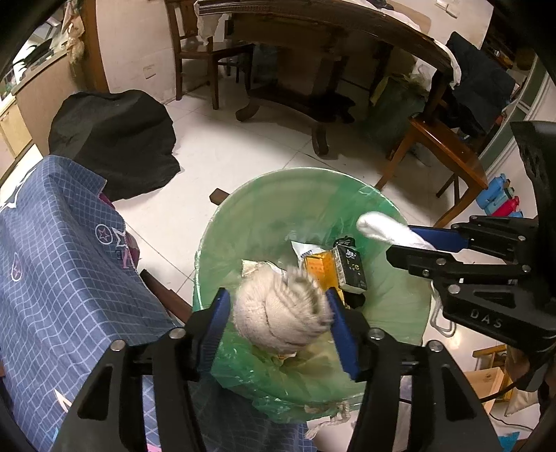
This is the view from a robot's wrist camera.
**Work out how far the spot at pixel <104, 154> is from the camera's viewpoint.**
It's about 0.651 m away.

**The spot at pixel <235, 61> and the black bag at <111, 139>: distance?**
It comes to 1.151 m.

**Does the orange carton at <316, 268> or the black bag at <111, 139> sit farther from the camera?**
The black bag is more distant.

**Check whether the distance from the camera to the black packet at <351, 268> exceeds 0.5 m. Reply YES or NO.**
NO

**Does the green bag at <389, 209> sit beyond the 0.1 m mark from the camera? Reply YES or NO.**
YES

